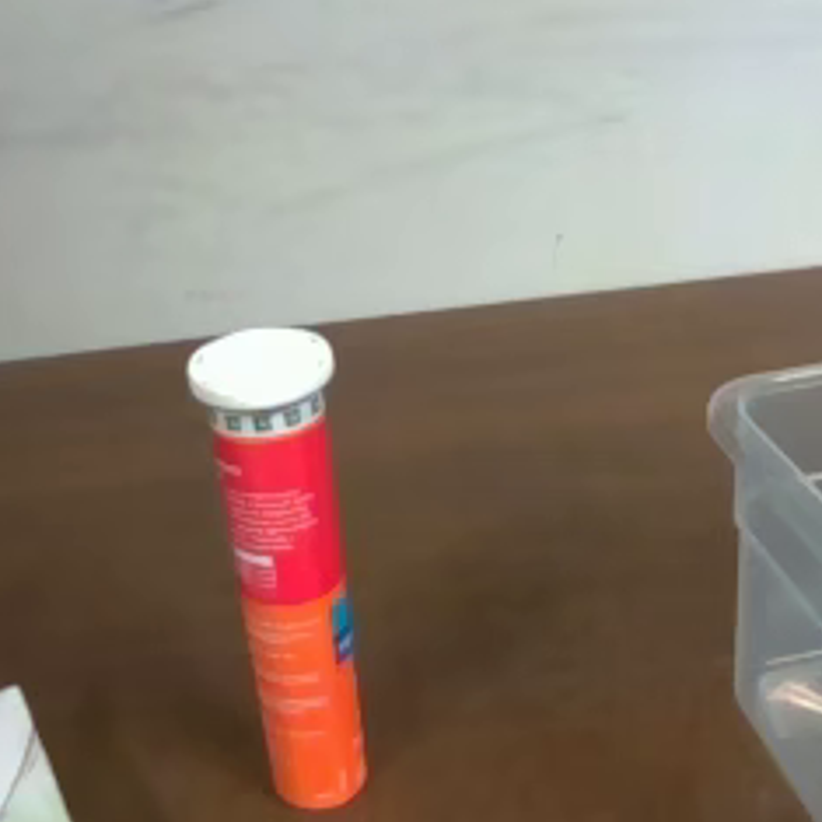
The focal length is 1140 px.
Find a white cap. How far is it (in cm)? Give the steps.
Location: (260, 369)
Edges: (190, 370), (330, 370)
Span in the image = 330 − 190 = 140 px
True span ≈ 3.3 cm
Distance = focal length × true span ÷ span in the image = 1140 × 3.3 ÷ 140 = 26.9 cm
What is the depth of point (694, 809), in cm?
31.2
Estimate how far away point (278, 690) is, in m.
0.307
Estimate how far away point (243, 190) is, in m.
0.602
